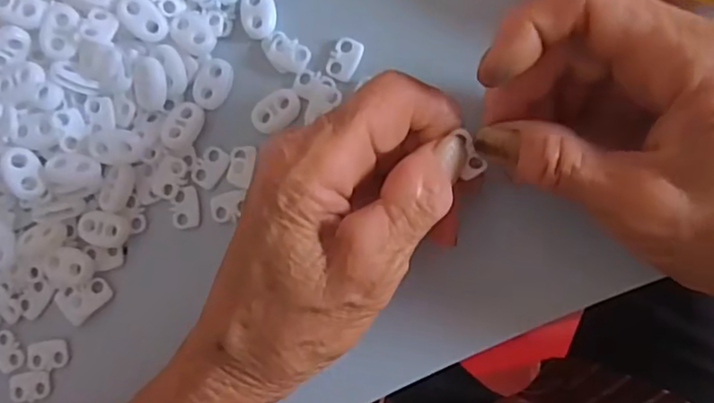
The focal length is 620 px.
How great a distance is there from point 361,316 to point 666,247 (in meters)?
0.094

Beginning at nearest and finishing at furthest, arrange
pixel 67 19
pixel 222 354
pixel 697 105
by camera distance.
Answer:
pixel 697 105 → pixel 222 354 → pixel 67 19

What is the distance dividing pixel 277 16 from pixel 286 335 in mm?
145

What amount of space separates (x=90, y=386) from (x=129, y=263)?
57 millimetres

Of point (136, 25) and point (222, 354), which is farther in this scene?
point (136, 25)

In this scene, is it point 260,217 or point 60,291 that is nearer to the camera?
point 260,217

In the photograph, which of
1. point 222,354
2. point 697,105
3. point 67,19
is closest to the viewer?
point 697,105

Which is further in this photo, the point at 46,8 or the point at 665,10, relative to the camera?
the point at 46,8

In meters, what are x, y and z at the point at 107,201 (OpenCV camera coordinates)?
(-0.108, 0.000, 0.276)

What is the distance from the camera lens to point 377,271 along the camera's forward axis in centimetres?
18.9

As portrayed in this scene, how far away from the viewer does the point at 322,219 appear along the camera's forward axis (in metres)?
0.198

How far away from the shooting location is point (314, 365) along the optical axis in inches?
7.90

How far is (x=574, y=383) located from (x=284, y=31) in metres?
0.314

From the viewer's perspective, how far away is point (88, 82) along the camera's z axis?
0.889ft

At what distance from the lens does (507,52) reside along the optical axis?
0.185 metres

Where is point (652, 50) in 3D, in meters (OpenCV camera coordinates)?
(0.085, -0.043, 0.172)

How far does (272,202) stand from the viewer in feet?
0.635

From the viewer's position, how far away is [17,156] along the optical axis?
10.47 inches

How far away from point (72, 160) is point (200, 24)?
0.079 m

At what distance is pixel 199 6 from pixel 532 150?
163mm

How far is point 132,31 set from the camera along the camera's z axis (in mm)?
270

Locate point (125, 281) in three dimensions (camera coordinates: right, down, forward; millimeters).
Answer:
(-102, 35, 280)

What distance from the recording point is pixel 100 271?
0.914ft
